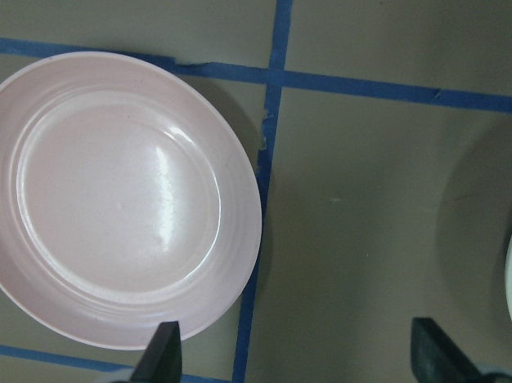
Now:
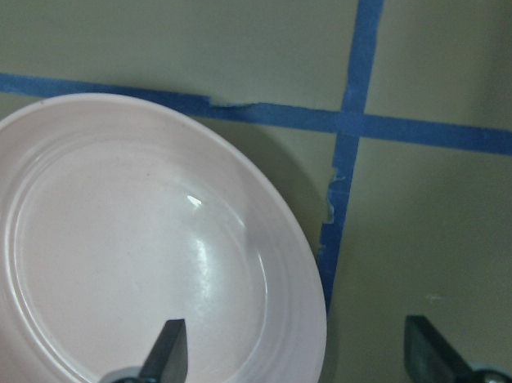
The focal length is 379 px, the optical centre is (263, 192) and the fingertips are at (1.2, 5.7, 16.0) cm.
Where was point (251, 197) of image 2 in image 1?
[208, 131]
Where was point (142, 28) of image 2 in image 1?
[123, 4]
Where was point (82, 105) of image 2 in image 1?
[78, 62]
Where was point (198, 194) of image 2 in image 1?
[167, 131]
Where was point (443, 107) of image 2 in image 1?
[335, 65]
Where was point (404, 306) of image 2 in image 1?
[316, 207]
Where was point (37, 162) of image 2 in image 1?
[38, 108]
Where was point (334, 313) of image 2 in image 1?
[269, 215]
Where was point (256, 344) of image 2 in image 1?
[213, 243]
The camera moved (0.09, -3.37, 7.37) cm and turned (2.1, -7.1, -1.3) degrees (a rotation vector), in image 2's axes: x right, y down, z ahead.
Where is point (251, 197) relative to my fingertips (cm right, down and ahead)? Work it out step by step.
Same point in image 1: (208, 131)
Lens distortion: small
With the camera's turn undone = (208, 131) rotated by (-2.1, 7.1, 1.3) degrees = (257, 145)
Parallax in y = 145 − 197 = -52 px
Pixels from centre = 145 − 192 = -47 px
Depth = (focal length × move down − pixels from centre × move ahead) ÷ parallax = (379 × (-3.37) − (-47) × 7.37) ÷ (-52) = (-1277.23 − (-346.39)) ÷ (-52) = -930.84 ÷ (-52) = 17.9 cm
Right of the camera = (x − centre x) × depth ÷ focal length = (251 − 263) × 17.9 ÷ 379 = -0.6 cm
Down from the camera = (y − centre y) × depth ÷ focal length = (197 − 192) × 17.9 ÷ 379 = 0.2 cm
From the fingertips = (right, down, depth) − fingertips = (-0.6, 0.2, 17.9) − (1.2, 5.7, 16.0) = (-1.8, -5.5, 1.9) cm
Between the fingers? no
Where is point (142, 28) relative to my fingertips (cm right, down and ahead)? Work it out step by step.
Same point in image 1: (123, 4)
Lens distortion: small
With the camera's turn undone = (123, 4) rotated by (-2.1, 7.1, 1.3) degrees = (180, 25)
Parallax in x = 180 − 142 = 38 px
Pixels from centre = 180 − 263 = -83 px
Depth = (focal length × move right − pixels from centre × move ahead) ÷ parallax = (379 × 0.09 − (-83) × 7.37) ÷ 38 = (34.11 − (-611.71)) ÷ 38 = 645.82 ÷ 38 = 17.0 cm
Right of the camera = (x − centre x) × depth ÷ focal length = (142 − 263) × 17.0 ÷ 379 = -5.4 cm
Down from the camera = (y − centre y) × depth ÷ focal length = (28 − 192) × 17.0 ÷ 379 = -7.4 cm
From the fingertips = (right, down, depth) − fingertips = (-5.4, -7.4, 17.0) − (1.2, 5.7, 16.0) = (-6.6, -13.1, 1.0) cm
Between the fingers? no
